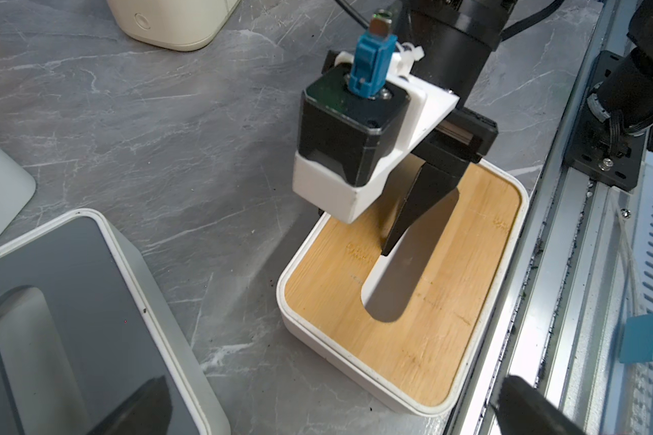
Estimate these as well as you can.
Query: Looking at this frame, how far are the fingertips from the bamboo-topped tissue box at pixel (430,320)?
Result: About 13.2 cm
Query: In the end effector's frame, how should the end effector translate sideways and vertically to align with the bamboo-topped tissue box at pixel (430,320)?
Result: Right: 5.8 cm and down: 6.9 cm
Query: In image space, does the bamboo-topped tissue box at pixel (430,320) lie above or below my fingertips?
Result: Above
